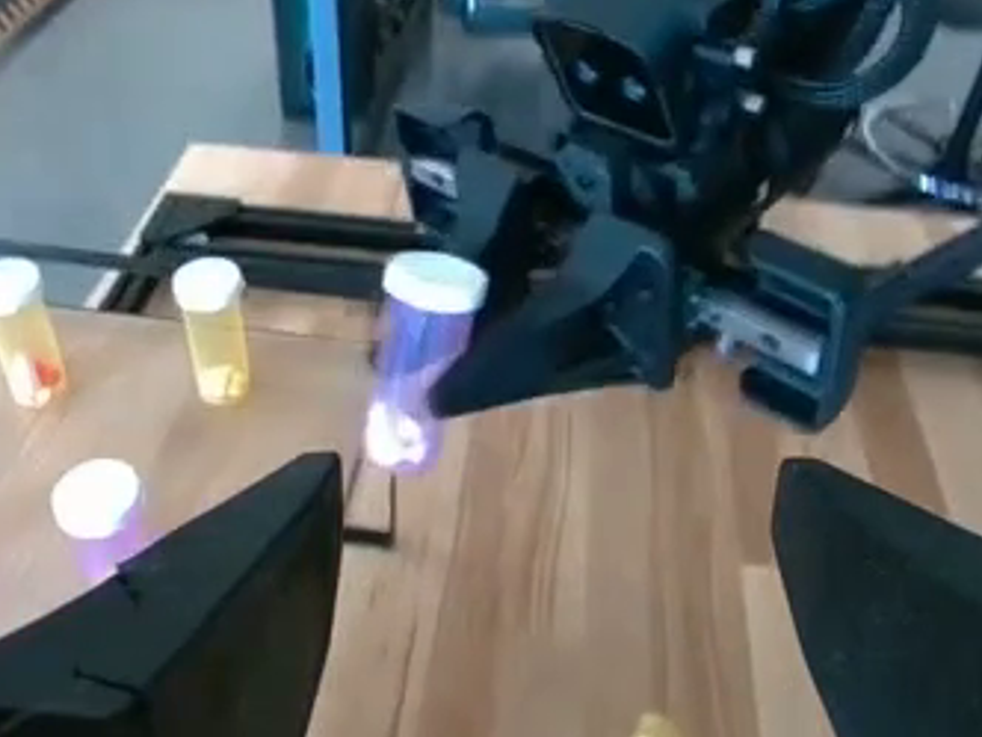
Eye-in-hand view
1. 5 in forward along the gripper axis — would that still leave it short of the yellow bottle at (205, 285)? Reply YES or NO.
YES.
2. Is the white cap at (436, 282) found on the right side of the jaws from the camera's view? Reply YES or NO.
NO.
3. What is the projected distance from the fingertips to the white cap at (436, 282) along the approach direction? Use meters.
0.138 m.
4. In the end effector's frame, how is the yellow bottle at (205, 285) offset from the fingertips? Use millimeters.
Left by 125 mm, down by 55 mm and forward by 268 mm.
